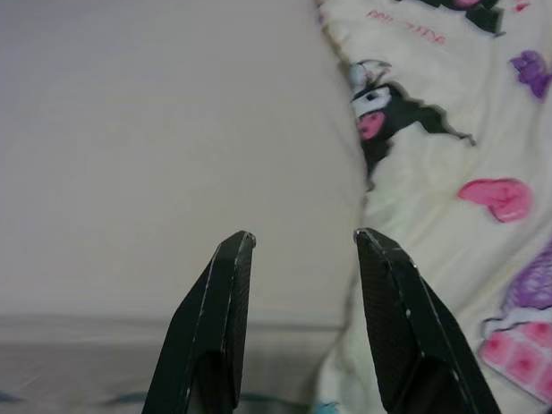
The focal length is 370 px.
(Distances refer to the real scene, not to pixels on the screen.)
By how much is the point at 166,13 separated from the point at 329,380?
824 millimetres

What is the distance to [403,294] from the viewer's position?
76 millimetres

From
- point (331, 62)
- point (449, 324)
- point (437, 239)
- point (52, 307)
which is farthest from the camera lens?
point (331, 62)

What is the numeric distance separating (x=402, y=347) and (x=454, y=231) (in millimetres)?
323

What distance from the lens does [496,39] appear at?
610mm

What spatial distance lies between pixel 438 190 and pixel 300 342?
228 mm

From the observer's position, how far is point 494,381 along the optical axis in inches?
12.89

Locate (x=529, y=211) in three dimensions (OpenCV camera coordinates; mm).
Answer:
(256, 5, 363)

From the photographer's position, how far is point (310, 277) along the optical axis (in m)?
0.41

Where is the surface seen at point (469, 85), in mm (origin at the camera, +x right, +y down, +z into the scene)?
(291, -183, 540)

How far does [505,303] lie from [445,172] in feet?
0.52

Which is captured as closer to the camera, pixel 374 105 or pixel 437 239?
pixel 437 239

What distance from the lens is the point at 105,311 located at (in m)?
0.42

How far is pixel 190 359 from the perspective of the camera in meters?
0.07

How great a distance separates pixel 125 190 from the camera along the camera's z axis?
497mm

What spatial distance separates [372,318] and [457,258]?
0.948 feet

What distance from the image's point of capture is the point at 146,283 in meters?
0.42

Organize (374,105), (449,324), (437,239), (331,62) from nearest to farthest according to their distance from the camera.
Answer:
1. (449,324)
2. (437,239)
3. (374,105)
4. (331,62)

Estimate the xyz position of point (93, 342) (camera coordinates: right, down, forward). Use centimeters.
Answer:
(-21.6, 16.0, 43.2)

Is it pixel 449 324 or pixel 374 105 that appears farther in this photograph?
pixel 374 105

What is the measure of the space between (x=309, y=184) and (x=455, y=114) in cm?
23.2

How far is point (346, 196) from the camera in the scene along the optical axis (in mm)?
461
